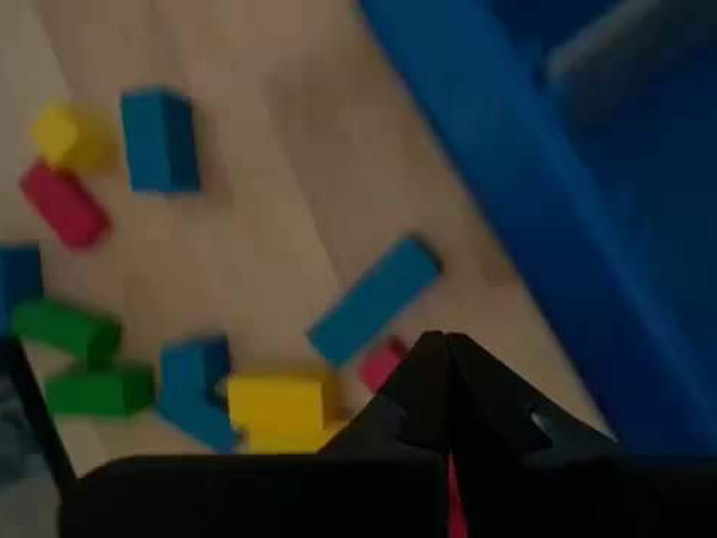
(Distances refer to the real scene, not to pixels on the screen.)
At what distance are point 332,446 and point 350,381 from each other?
250 millimetres

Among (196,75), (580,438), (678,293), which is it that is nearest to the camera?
(580,438)

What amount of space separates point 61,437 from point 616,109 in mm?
427

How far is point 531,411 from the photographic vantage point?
6.7 centimetres

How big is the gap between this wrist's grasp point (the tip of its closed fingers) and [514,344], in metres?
0.188

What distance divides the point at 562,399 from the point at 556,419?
0.774 ft

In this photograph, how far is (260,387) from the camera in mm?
291

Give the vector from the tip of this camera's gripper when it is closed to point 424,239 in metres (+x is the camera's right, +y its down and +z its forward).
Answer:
(0.020, -0.036, 0.181)

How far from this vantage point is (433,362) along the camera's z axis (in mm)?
87

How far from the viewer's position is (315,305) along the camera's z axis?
0.310 meters

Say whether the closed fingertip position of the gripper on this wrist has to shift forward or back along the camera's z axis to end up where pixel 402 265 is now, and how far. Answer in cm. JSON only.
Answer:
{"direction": "forward", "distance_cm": 17.2}

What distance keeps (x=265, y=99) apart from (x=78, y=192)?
143 millimetres

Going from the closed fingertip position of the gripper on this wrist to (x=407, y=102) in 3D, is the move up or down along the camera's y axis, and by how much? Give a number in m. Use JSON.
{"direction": "up", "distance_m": 0.117}

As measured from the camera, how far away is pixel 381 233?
29.5 cm

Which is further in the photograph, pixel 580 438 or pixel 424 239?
pixel 424 239

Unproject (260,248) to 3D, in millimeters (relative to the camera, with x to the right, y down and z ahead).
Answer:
(-62, -13, 317)

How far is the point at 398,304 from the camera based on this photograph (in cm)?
28.2

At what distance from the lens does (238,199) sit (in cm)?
31.8

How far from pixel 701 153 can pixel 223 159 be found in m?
0.278

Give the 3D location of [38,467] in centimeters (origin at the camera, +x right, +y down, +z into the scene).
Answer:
(-23.3, 14.5, 37.3)

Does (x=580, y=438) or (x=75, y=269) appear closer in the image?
(x=580, y=438)

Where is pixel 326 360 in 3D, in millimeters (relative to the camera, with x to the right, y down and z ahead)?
(-20, 58, 311)

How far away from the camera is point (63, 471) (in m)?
0.371

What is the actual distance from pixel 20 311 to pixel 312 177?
0.215 m

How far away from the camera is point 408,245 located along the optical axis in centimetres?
27.8

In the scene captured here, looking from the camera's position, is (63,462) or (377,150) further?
(63,462)

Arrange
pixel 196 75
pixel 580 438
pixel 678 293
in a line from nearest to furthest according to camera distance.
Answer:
pixel 580 438 < pixel 678 293 < pixel 196 75
